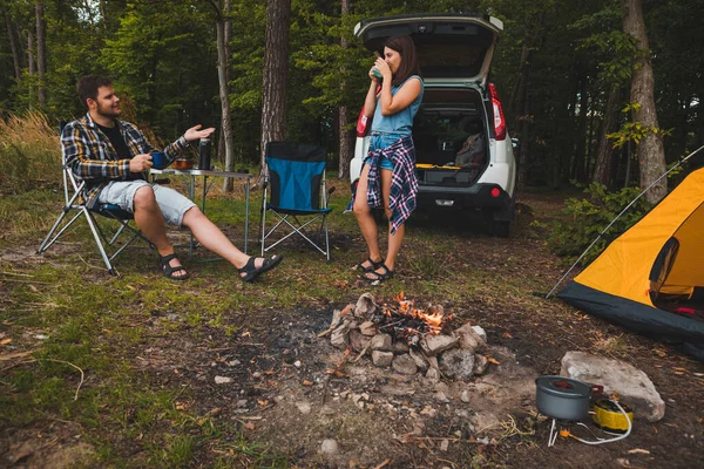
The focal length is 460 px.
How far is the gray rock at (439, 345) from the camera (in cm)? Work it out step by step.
Edge pixels: (420, 346), (458, 341)
Physical size ≈ 18.1 cm
Apparent size = sqrt((458 - 420)^2 + (346 - 341)^2) = 38 px
Distance from the camera = focal length * physical size / apparent size = 460 * 18.1 / 38 = 219.1 cm
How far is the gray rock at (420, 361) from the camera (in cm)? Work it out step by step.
Edge pixels: (410, 348), (427, 370)
Physical size ≈ 12.9 cm
Apparent size = sqrt((427 - 410)^2 + (370 - 348)^2) = 28 px
Distance from the camera = focal length * physical size / apparent size = 460 * 12.9 / 28 = 211.9 cm
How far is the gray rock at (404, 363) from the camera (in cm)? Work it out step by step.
Edge pixels: (391, 365), (417, 365)
Physical size ≈ 12.0 cm
Apparent size = 417 - 391 = 26 px
Distance from the camera = focal length * physical size / apparent size = 460 * 12.0 / 26 = 212.3 cm
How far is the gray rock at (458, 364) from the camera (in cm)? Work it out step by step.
Edge pixels: (438, 363), (474, 363)
Physical size ≈ 16.9 cm
Apparent size = 474 - 438 = 36 px
Distance from the camera = focal length * physical size / apparent size = 460 * 16.9 / 36 = 215.9 cm
